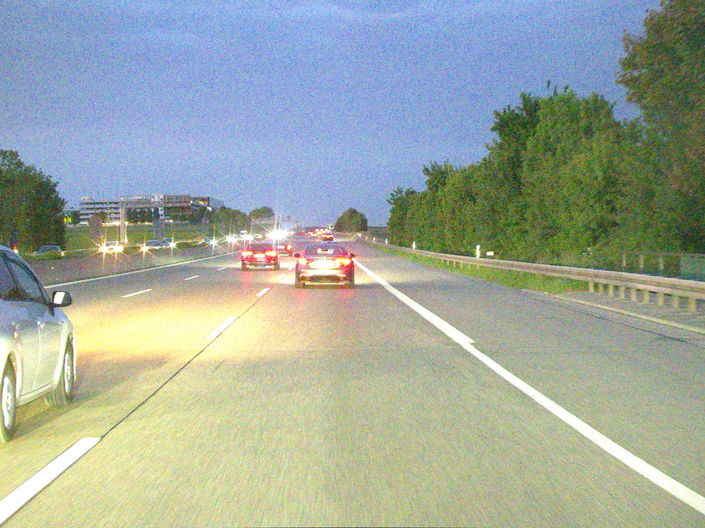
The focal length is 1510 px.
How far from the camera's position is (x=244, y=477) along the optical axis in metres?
9.86

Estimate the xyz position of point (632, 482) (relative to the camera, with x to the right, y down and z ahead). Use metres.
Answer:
(1.75, 1.36, 9.45)

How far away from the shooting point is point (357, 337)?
76.9 feet

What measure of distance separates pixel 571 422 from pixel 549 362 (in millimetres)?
6037

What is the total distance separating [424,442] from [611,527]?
137 inches

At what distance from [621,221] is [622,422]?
1723 inches

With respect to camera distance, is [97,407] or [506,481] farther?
[97,407]

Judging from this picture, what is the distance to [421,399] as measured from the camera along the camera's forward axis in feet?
47.4

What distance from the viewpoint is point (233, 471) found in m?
9.97

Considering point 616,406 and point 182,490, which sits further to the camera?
point 616,406

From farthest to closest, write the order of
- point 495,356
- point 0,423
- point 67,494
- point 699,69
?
point 699,69 → point 495,356 → point 0,423 → point 67,494

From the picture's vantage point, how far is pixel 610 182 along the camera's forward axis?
56.0 metres

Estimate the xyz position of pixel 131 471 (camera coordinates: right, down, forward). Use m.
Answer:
(-1.46, 1.36, 9.97)

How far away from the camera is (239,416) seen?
13.0 metres

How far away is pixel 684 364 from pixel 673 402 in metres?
4.41

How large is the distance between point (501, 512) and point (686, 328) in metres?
17.4

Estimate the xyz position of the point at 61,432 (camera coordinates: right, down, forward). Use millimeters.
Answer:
(-2291, 1324, 11909)

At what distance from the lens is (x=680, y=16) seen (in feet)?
135

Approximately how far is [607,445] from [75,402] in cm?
533

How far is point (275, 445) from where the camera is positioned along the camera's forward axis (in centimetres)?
1119

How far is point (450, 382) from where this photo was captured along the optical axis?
52.3 feet

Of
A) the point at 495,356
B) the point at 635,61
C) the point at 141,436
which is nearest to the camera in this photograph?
the point at 141,436
